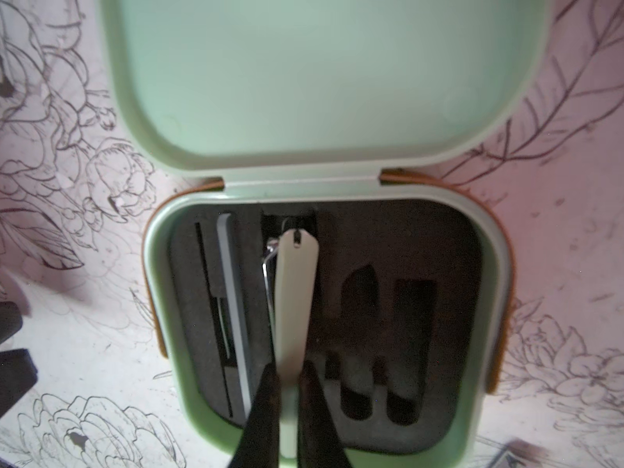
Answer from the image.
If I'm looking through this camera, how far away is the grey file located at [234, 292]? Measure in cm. 8.7 centimetres
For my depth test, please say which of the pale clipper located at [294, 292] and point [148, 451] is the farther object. Point [148, 451]
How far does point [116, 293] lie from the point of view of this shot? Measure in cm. 11.3 centimetres
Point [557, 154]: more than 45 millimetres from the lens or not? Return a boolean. True
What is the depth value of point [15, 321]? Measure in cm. 11.8 centimetres
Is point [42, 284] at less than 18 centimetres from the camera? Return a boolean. True
